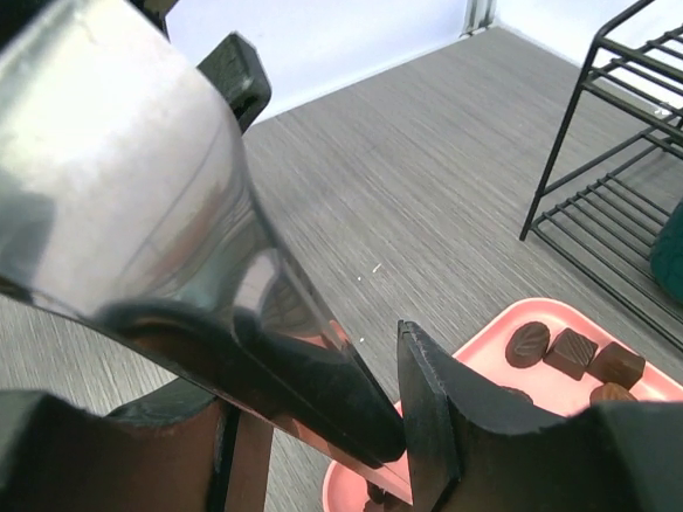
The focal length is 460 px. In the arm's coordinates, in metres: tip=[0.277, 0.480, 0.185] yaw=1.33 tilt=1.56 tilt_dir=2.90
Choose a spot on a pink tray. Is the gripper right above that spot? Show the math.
Pink tray: pixel (554, 392)
Where the gripper would land: (358, 477)
Offset right in the image ~ 0.129 m
Offset up in the image ~ 0.051 m
Image right, in the arm's axes = (cos(yaw), sin(yaw)) = (cos(1.33), sin(1.33)) = (0.238, 0.971)
Image up, in the arm's axes = (-sin(yaw), cos(yaw)) = (-0.971, 0.238)
Move = offset right * image right + offset up * image up = 0.129 * (0.238, 0.971) + 0.051 * (-0.971, 0.238) = (-0.019, 0.137) m
New position = tip + move = (0.277, 0.480) + (-0.019, 0.137) = (0.258, 0.617) m
Distance to move = sqrt((-0.019)**2 + 0.137**2) = 0.138 m
Lined up (within 0.02 m)? 0.138 >= 0.02, so no
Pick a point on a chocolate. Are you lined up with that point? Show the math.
Chocolate: pixel (526, 347)
Where the gripper would land: (358, 477)
Offset right in the image ~ 0.115 m
Offset up in the image ~ 0.078 m
Image right, in the arm's axes = (cos(yaw), sin(yaw)) = (cos(1.33), sin(1.33)) = (0.238, 0.971)
Image up, in the arm's axes = (-sin(yaw), cos(yaw)) = (-0.971, 0.238)
Move = offset right * image right + offset up * image up = 0.115 * (0.238, 0.971) + 0.078 * (-0.971, 0.238) = (-0.048, 0.130) m
New position = tip + move = (0.277, 0.480) + (-0.048, 0.130) = (0.229, 0.610) m
Distance to move = sqrt((-0.048)**2 + 0.130**2) = 0.139 m
Lined up (within 0.02 m)? 0.139 >= 0.02, so no
